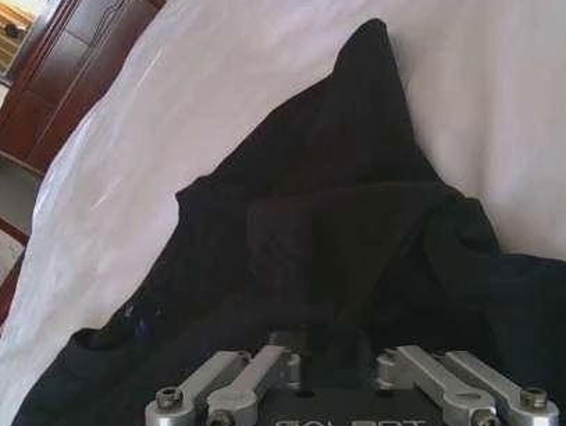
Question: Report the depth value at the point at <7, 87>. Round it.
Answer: Approx. 309 cm.

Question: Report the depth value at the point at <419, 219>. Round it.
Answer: Approx. 20 cm.

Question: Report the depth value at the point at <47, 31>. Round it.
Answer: Approx. 267 cm.

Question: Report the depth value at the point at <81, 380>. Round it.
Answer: Approx. 44 cm.

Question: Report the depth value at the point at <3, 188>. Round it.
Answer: Approx. 288 cm.

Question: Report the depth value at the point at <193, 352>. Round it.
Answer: Approx. 33 cm.

